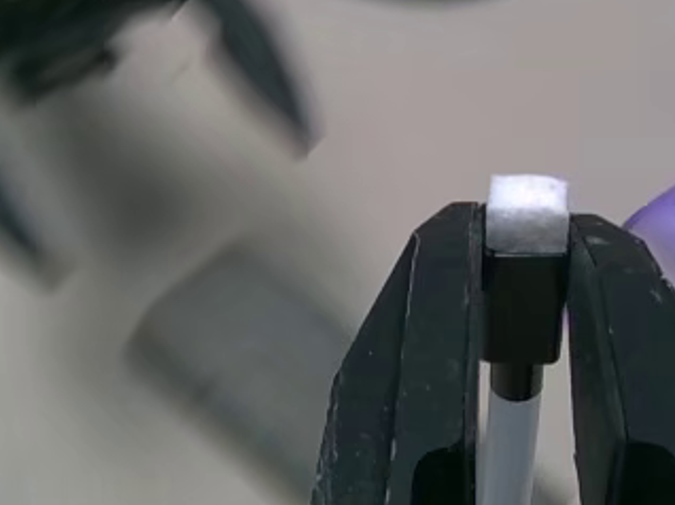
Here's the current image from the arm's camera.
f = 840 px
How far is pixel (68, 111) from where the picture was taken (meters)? Around 0.36 meters.
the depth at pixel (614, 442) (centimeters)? Around 8 centimeters.
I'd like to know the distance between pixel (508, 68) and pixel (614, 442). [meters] Around 0.36 meters.
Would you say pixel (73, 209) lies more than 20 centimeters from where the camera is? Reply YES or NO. YES.
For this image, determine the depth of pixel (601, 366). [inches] Around 3 inches.
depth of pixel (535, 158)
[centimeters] Around 39 centimeters.
